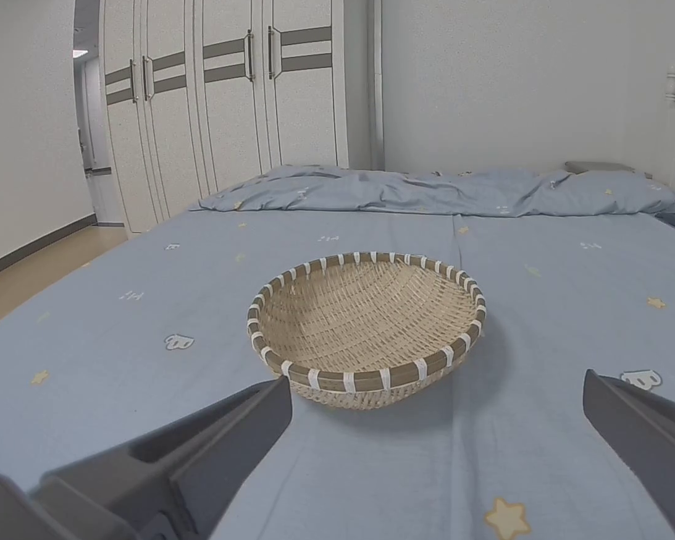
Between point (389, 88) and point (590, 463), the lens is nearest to point (590, 463).
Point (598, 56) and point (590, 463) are 2.116 meters apart.
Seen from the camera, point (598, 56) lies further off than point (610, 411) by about 1.102 meters.
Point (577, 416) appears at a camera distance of 0.250 meters.
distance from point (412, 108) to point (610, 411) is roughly 1.916 meters
